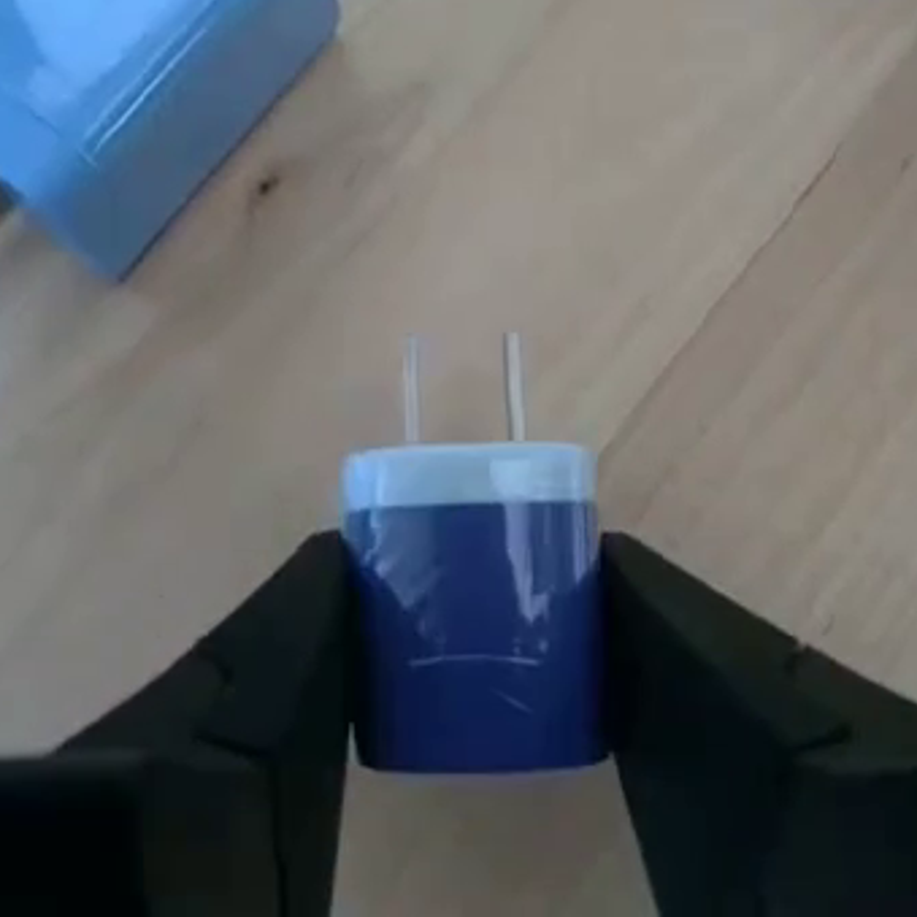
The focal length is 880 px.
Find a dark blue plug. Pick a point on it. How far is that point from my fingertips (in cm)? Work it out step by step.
Where the fingertips would meet: at (487, 576), depth ≈ 10.9 cm
Dark blue plug: at (469, 607), depth ≈ 9.0 cm
Forward = object depth - fingertip depth = 9.0 - 10.9 = -1.9 cm
Right of the fingertips ≈ -0.4 cm
Down from the fingertips ≈ 0.0 cm
Total distance = √(forward² + right² + down²) = √((-1.9)² + (-0.4)² + 0.0²) = 1.9 cm
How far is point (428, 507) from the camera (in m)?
0.092
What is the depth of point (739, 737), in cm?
6.6
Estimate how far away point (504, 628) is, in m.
0.089
